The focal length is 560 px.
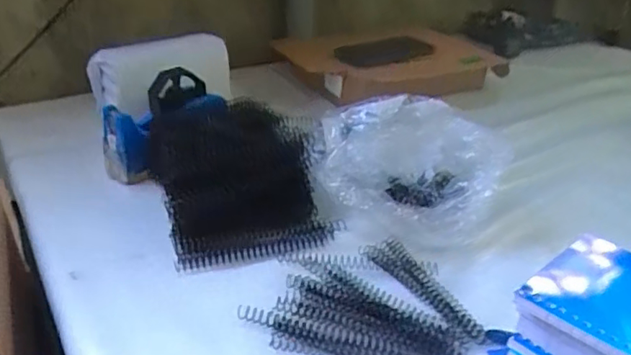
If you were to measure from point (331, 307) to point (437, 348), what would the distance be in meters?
0.098

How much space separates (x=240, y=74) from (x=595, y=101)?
615 mm

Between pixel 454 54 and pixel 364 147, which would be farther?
pixel 454 54

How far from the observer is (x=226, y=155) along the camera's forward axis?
0.622 meters

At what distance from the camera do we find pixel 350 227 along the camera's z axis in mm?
605

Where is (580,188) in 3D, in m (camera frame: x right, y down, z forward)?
(0.357, 0.015, 0.755)

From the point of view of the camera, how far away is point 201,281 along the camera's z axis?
533mm

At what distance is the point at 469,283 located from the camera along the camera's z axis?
548mm

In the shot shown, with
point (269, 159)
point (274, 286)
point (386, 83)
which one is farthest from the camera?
point (386, 83)

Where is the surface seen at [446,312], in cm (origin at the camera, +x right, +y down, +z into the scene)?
(11.4, 11.7, 48.8)

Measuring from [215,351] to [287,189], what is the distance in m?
0.210

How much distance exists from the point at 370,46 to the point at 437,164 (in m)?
0.411

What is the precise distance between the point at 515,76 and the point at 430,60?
22.1cm

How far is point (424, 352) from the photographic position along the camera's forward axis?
45.5 cm

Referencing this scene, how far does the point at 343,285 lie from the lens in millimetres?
521

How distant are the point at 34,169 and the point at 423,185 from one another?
0.503 metres

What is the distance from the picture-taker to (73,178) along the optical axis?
715 millimetres

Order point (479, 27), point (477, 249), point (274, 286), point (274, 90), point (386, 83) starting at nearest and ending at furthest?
point (274, 286) < point (477, 249) < point (386, 83) < point (274, 90) < point (479, 27)

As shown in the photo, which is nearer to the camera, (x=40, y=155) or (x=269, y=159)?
(x=269, y=159)

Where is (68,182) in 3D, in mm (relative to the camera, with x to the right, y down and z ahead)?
(-315, 6, 712)

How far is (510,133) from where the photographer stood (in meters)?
0.813

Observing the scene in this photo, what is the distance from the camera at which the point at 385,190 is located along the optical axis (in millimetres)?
620

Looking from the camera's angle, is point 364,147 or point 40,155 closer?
point 364,147
